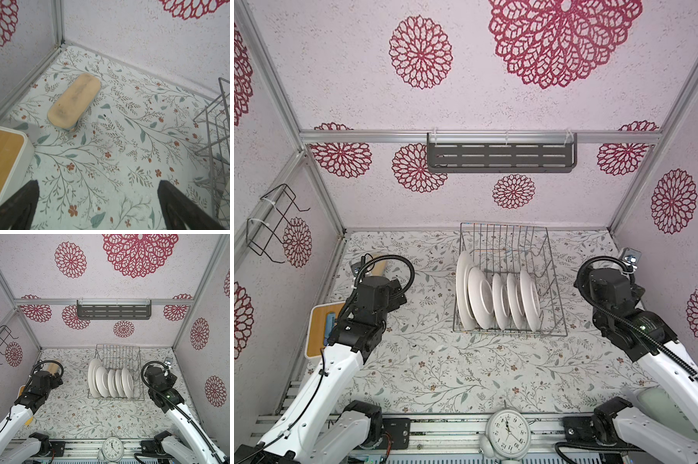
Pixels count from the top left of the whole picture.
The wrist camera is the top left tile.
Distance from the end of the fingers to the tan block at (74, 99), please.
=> 25.0 cm.
